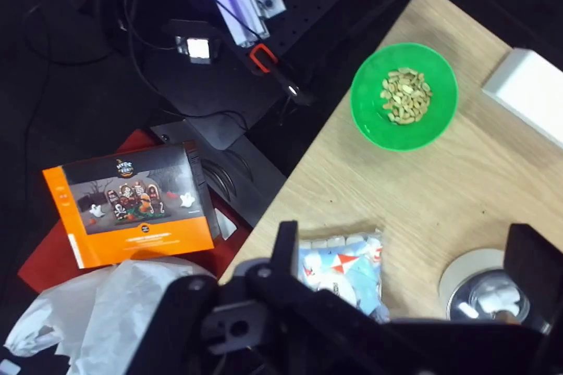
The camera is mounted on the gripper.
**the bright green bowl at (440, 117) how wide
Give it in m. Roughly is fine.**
About 0.16 meters across.

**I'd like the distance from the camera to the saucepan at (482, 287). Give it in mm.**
Somewhere near 645 millimeters.

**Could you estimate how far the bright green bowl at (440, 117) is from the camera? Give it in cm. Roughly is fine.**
Estimated at 59 centimeters.

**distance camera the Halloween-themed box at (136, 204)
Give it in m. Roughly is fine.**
The depth is 0.87 meters.

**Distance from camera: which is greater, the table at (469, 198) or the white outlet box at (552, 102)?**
The table sits farther back.

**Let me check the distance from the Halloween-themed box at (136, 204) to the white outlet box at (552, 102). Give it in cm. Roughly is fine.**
I get 84 centimeters.

